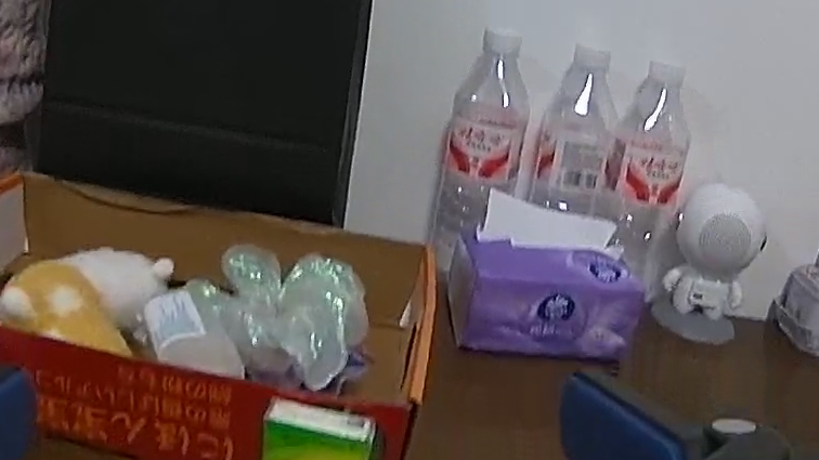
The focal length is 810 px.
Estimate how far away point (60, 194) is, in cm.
62.5
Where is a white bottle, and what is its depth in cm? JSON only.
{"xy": [482, 147], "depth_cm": 65.8}
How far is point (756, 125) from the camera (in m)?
0.662
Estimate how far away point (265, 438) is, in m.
0.365
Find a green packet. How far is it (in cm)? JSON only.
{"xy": [313, 450], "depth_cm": 36.1}
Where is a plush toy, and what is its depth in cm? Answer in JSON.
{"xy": [85, 299], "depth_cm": 45.4}
